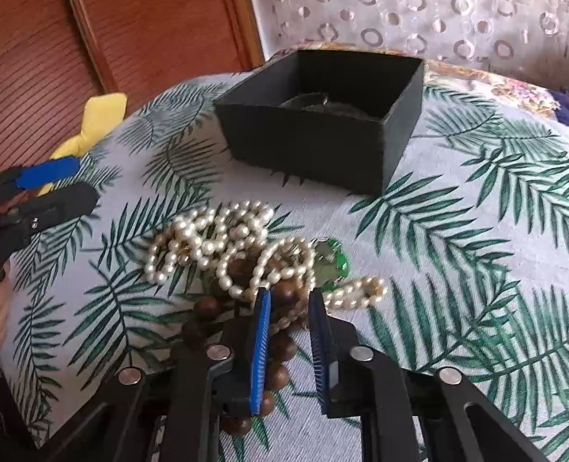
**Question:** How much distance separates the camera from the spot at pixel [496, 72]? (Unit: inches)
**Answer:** 51.8 in

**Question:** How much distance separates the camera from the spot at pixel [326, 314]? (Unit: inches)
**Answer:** 3.9 in

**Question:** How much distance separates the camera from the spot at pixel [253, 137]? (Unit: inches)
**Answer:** 7.8 in

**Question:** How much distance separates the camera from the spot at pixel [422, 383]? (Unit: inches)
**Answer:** 2.7 in

